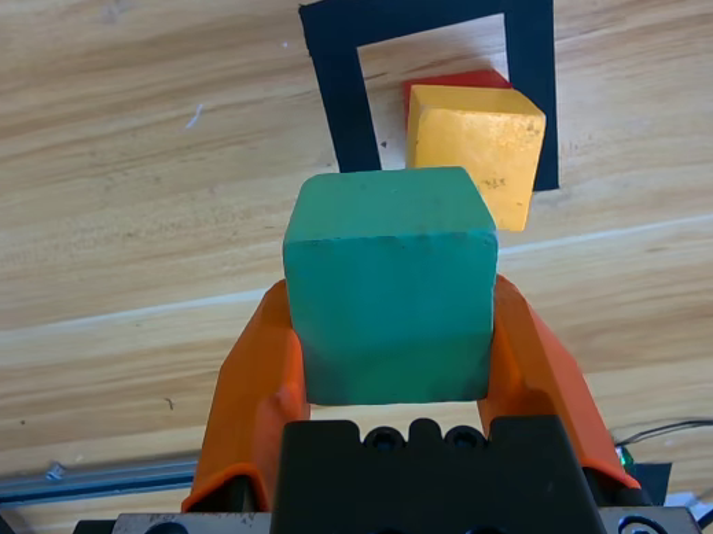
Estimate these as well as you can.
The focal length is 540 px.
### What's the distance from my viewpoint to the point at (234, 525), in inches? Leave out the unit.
2.9

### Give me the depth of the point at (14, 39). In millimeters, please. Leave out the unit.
234

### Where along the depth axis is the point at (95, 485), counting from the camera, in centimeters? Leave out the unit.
35.6

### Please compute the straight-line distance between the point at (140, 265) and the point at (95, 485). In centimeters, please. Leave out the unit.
17.1

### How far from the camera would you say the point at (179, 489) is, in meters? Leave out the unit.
0.373

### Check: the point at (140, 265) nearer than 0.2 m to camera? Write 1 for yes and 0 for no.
0

